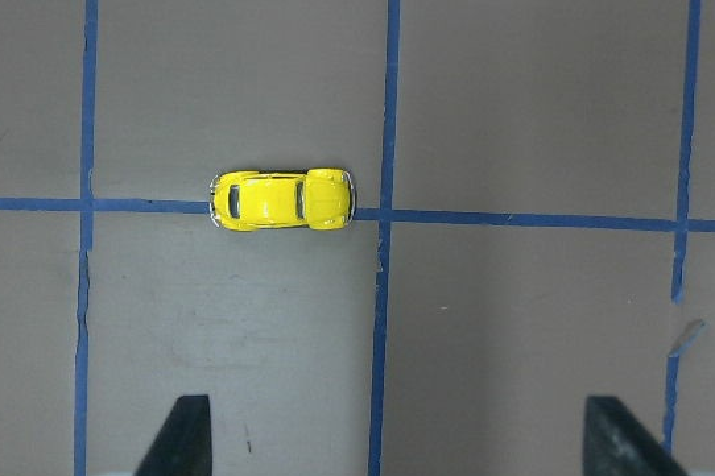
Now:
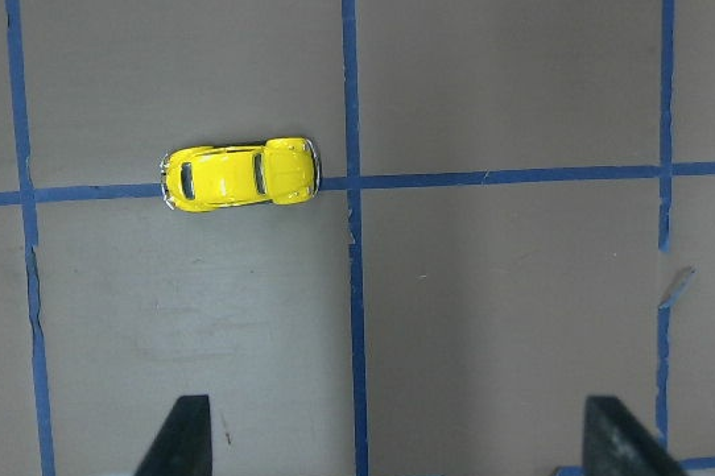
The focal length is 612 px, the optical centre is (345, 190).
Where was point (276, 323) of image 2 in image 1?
[303, 341]
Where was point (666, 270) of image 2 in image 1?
[677, 321]
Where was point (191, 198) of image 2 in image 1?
[237, 217]
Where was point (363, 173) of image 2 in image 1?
[395, 206]
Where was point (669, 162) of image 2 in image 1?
[685, 218]
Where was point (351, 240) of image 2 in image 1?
[379, 268]
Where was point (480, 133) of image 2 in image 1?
[507, 178]
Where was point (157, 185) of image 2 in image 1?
[205, 203]
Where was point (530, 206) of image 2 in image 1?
[550, 249]
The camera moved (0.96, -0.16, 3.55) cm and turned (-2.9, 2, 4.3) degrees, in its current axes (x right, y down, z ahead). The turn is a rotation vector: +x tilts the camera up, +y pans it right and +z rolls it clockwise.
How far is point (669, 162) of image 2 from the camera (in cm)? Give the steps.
In image 1: (685, 218)
Lens distortion: small
Without the rotation = (685, 218) rotated by (2.9, -2, -4.3) degrees = (658, 162)
Parallax in x = 658 − 669 = -11 px
Pixels from centre = 658 − 345 = 313 px
Depth = (focal length × move right − pixels from centre × move ahead) / parallax = (612 × 0.96 − 313 × 3.55) / (-11) = (587.52 − 1111.15) / (-11) = -523.63 / (-11) = 47.6 cm
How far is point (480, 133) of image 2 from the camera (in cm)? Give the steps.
In image 1: (507, 178)
Lens distortion: small
Without the rotation = (507, 178) rotated by (2.9, -2, -4.3) degrees = (482, 136)
Parallax in y = 136 − 133 = 3 px, too small to triangulate
Depth ≈ 46.5 cm
